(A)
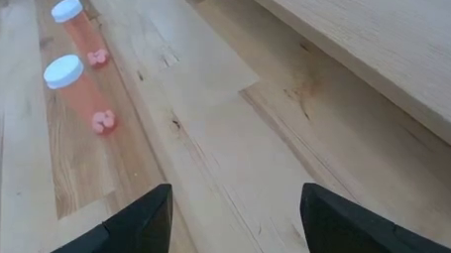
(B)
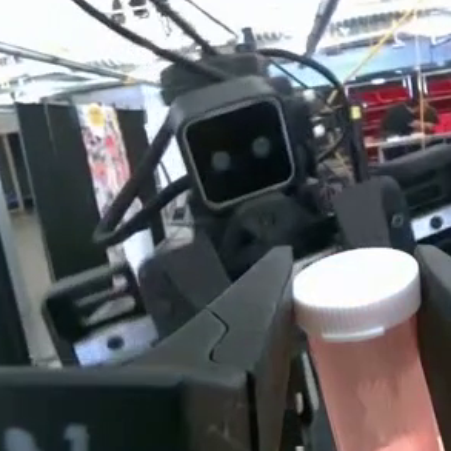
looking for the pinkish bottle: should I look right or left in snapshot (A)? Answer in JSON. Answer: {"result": "left"}
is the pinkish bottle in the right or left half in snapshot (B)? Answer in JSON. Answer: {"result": "right"}
